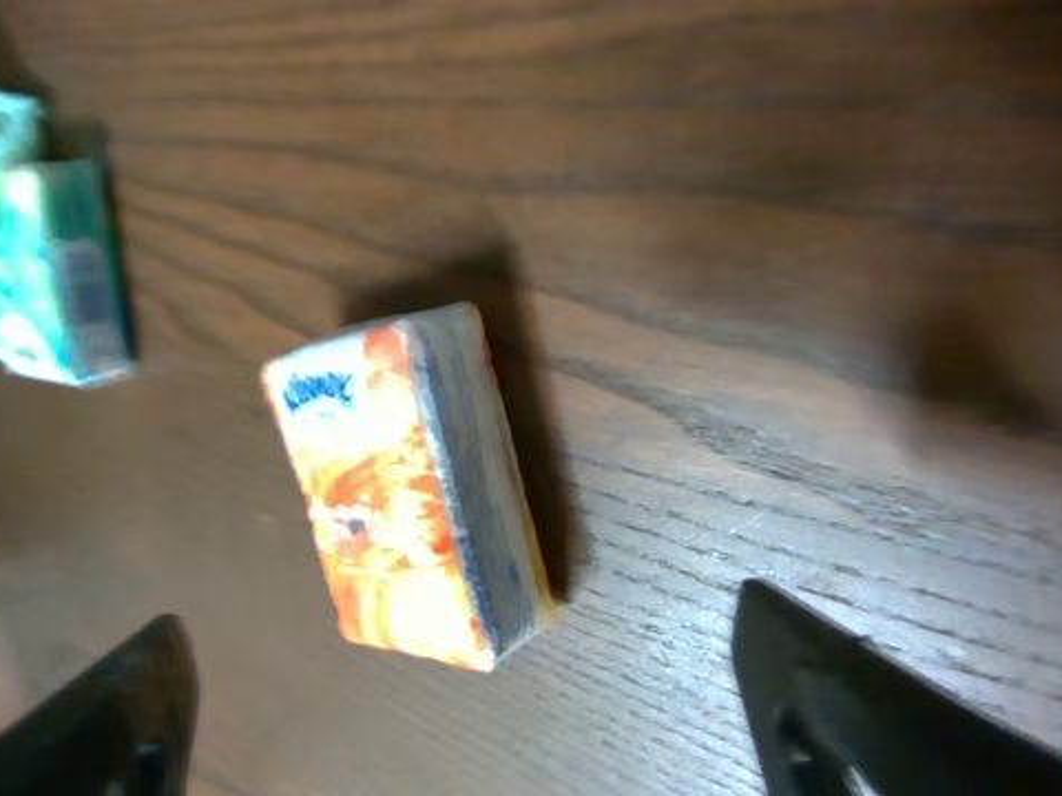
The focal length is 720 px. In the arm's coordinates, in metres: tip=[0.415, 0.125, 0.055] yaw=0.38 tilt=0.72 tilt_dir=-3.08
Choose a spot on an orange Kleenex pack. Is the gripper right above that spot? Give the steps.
Orange Kleenex pack: pixel (383, 396)
Going straight down, the gripper lands at: (646, 516)
Gap right in the picture ≈ -0.044 m
Gap up in the picture ≈ 0.023 m
Picture right, in the arm's axes = (cos(yaw), sin(yaw)) = (cos(0.38), sin(0.38)) = (0.929, 0.371)
Picture up, in the arm's axes = (-sin(yaw), cos(yaw)) = (-0.371, 0.929)
Move = gap right × picture right + gap up × picture up = -0.044 × (0.929, 0.371) + 0.023 × (-0.371, 0.929) = (-0.049, 0.005) m
Goal = tip + move = (0.415, 0.125) + (-0.049, 0.005) = (0.366, 0.130) m
Length of the move = √((-0.049)² + 0.005²) = 0.049 m
Lined up (within 0.02 m)? 0.049 ≥ 0.02, so no
